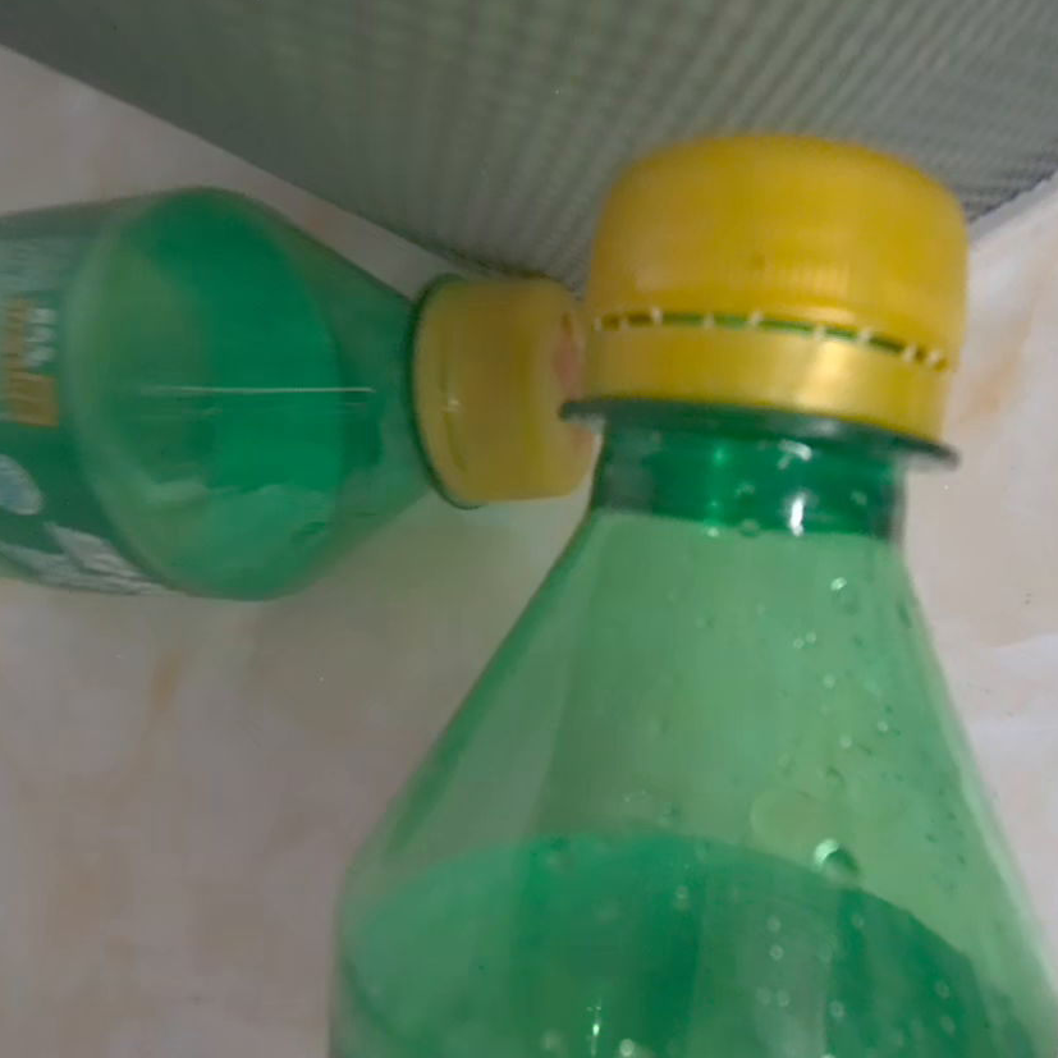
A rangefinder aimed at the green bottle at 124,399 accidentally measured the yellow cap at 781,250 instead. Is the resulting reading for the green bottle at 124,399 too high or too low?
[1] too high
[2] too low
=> [2] too low
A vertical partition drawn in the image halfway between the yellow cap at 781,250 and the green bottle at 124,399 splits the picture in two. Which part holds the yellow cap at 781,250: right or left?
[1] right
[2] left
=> [1] right
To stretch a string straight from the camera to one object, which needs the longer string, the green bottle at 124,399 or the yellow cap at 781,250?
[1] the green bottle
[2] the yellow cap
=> [1] the green bottle
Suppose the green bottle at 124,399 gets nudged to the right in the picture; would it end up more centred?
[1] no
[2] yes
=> [2] yes
